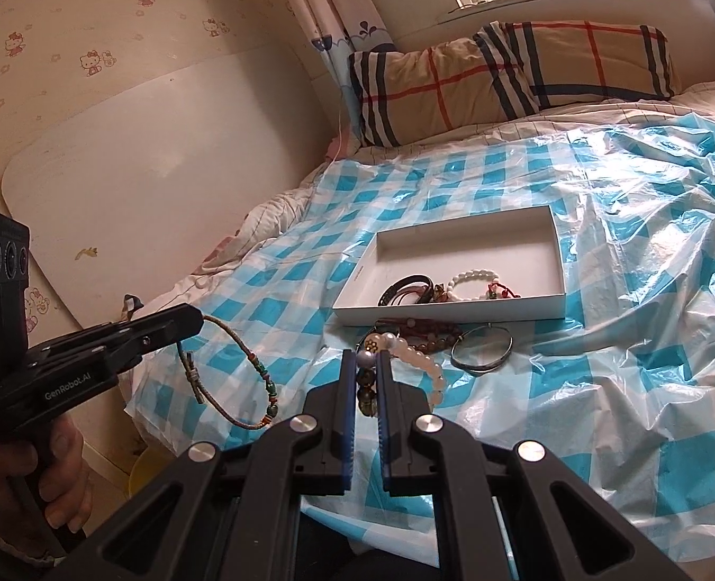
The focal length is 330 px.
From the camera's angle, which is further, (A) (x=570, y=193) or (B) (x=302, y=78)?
(B) (x=302, y=78)

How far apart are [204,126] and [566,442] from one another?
1182mm

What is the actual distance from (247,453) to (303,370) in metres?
0.33

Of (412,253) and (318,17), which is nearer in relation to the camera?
(412,253)

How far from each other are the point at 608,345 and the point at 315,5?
4.371ft

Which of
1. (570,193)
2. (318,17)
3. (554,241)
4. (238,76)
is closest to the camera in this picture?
(554,241)

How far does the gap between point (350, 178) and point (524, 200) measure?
1.915 feet

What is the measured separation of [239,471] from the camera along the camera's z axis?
0.07 meters

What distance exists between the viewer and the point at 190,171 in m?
0.88

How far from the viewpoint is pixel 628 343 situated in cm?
22.1

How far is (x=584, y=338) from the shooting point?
0.833 feet

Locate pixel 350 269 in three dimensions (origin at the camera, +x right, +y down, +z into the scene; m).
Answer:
(-0.013, -0.037, 0.561)

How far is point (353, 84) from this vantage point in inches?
41.26

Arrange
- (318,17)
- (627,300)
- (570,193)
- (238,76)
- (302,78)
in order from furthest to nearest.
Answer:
(302,78) → (238,76) → (318,17) → (570,193) → (627,300)

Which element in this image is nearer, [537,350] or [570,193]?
[537,350]

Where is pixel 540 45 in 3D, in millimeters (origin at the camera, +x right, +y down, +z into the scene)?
(578, -778, 691)

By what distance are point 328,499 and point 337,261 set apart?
42.6 cm

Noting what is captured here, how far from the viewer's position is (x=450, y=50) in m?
0.85

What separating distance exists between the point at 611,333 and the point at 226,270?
800 mm

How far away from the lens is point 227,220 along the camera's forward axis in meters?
1.00

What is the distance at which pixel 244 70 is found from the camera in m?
1.01

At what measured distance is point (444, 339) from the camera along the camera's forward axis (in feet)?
1.14

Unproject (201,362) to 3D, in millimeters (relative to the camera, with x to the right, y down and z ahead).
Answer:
(-243, 114, 460)
